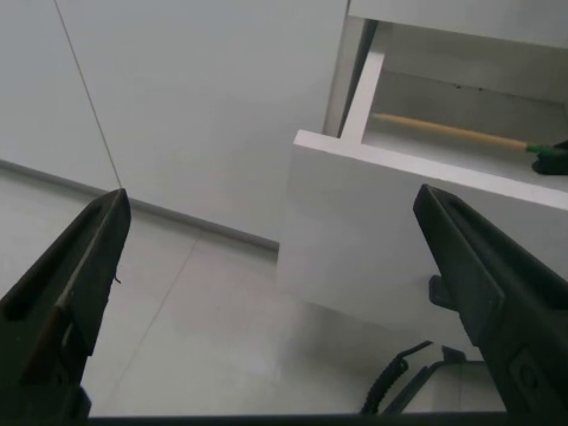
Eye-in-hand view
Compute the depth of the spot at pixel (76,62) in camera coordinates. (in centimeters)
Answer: 52.6 cm
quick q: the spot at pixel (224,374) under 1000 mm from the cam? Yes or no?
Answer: yes
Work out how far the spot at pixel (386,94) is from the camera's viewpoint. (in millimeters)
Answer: 631 mm
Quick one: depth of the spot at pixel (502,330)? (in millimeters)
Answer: 94 mm
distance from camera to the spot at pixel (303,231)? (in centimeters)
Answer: 32.7 cm
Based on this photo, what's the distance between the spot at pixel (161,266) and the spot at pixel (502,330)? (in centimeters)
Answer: 73.2 cm
